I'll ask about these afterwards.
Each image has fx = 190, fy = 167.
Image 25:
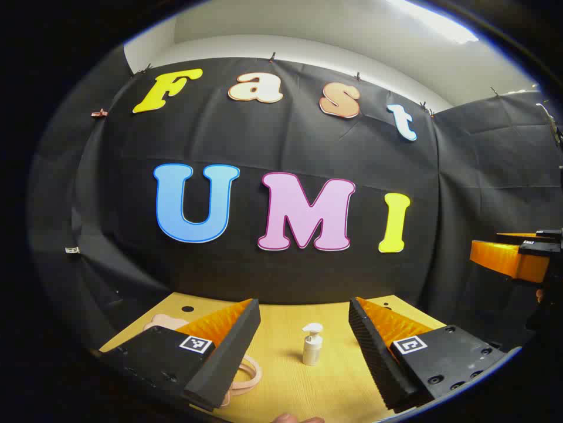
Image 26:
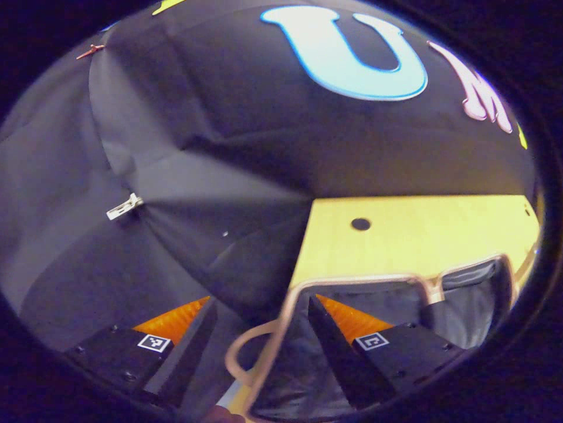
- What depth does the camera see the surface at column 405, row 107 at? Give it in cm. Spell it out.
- Twenty-seven centimetres.
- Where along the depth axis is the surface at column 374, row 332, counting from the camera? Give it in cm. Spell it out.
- Seven centimetres.
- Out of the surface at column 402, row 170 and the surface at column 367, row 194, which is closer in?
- The surface at column 402, row 170.
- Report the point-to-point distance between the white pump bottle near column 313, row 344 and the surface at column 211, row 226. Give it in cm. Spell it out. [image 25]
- Fifty-four centimetres.
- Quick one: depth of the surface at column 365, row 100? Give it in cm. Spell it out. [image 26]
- Twenty-nine centimetres.
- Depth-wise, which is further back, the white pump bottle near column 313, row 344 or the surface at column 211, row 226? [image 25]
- The surface at column 211, row 226.
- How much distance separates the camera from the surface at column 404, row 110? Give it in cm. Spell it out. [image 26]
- Twenty-eight centimetres.
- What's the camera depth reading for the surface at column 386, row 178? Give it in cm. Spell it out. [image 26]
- Forty-three centimetres.
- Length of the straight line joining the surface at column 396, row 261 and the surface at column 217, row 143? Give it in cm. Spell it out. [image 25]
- Ninety-six centimetres.
